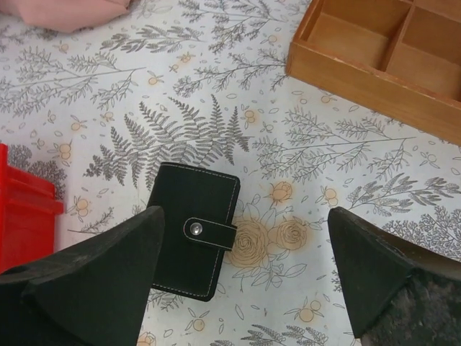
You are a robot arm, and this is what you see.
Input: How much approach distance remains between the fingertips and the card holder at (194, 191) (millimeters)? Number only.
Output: 79
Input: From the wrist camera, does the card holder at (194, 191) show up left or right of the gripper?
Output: left
